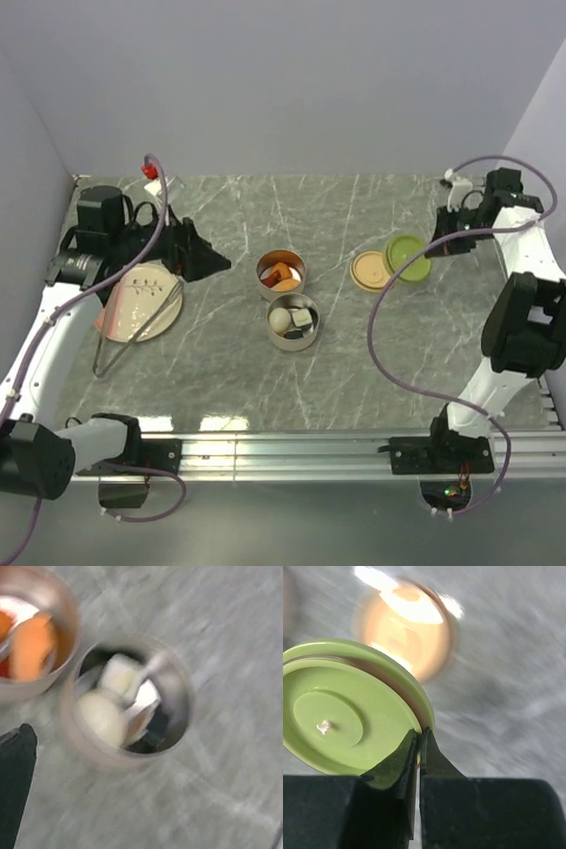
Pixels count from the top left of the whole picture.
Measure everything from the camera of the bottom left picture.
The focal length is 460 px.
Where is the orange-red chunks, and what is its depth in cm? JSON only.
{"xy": [33, 646], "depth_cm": 40.6}
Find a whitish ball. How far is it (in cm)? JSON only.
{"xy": [100, 717], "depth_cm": 39.7}
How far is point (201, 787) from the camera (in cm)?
47.5
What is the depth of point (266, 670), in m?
0.57
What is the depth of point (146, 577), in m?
0.53
